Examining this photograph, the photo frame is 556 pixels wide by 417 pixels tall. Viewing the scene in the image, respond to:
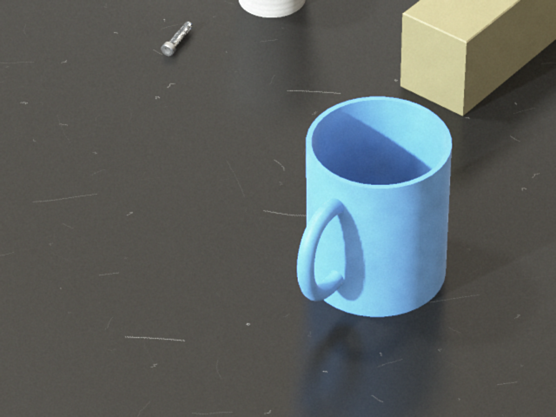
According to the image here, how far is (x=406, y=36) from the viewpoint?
159.4cm

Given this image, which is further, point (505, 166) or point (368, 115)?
point (505, 166)

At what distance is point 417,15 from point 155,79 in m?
0.187

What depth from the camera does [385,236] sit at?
1.412m

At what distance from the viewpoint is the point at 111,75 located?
1.638 m

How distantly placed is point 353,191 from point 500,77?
26.2 centimetres

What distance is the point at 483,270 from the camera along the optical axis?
1485 millimetres

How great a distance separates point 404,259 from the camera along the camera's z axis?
142.8 centimetres

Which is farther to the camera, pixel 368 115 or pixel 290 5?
pixel 290 5

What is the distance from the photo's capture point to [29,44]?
5.464 feet

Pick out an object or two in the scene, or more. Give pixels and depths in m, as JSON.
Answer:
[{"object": "bolt", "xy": [175, 39], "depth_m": 1.656}]

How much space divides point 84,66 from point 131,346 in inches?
10.98

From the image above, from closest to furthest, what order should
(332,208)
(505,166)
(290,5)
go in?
(332,208) → (505,166) → (290,5)

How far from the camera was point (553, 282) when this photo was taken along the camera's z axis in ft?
4.842

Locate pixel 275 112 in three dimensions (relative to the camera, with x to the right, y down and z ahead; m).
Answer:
(-0.001, -0.064, 1.606)

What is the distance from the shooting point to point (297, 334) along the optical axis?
144.4cm

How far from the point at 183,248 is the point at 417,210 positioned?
172 mm

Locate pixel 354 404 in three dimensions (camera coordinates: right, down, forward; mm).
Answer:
(45, 114, 1399)
